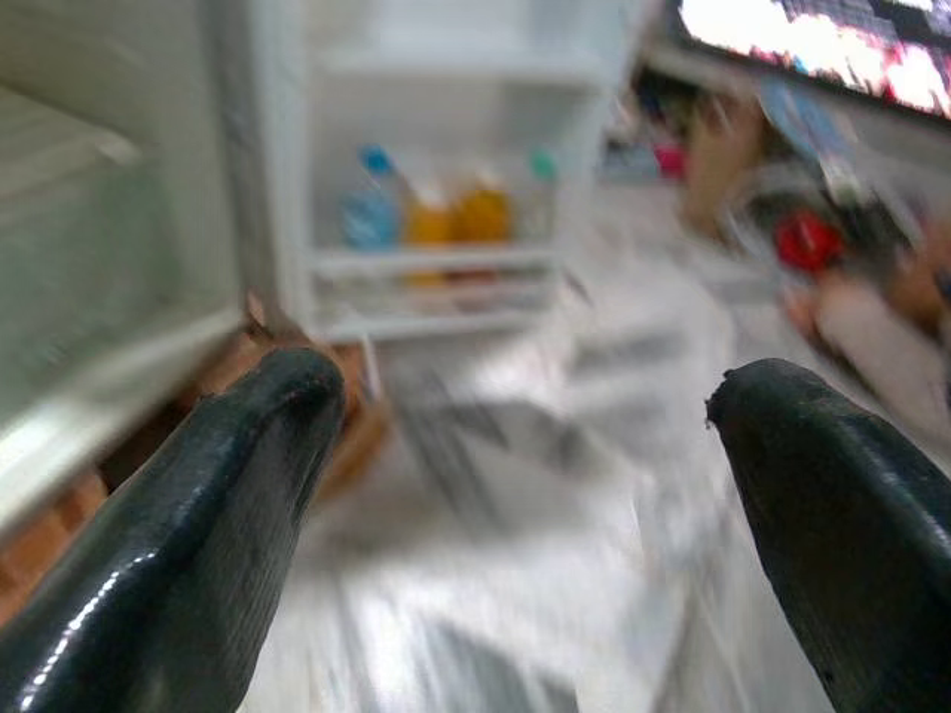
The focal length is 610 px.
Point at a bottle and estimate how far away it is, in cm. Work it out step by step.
Position in the image: (372, 208)
Opposite edges: (372, 146), (372, 250)
Span in the image = 250 - 146 = 104 px
Physical span ≈ 12.6 cm
Depth = focal length · physical span / span in the image = 610 · 12.6 / 104 = 73.9 cm
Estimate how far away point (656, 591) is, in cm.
89.4
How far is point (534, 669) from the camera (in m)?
0.79
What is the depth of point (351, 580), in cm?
84.7
